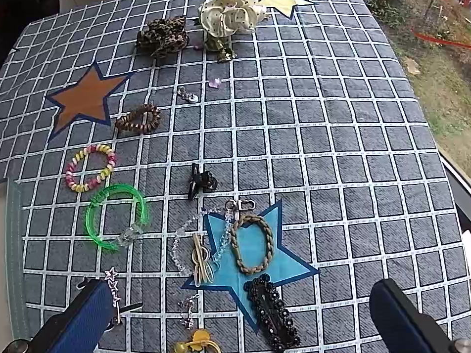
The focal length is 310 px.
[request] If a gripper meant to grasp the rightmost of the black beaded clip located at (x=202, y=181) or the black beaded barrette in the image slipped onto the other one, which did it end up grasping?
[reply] The black beaded clip
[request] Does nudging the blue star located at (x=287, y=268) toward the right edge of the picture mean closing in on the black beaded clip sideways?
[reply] No
